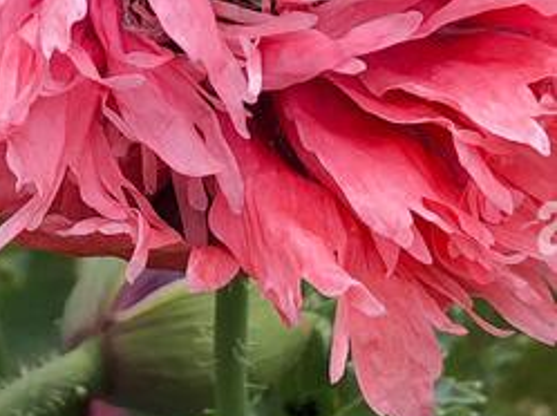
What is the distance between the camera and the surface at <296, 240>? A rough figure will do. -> About 41cm
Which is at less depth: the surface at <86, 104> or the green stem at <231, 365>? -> The surface at <86, 104>
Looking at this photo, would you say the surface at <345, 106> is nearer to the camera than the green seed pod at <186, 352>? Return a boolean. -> True
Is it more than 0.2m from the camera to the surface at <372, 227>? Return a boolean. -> True
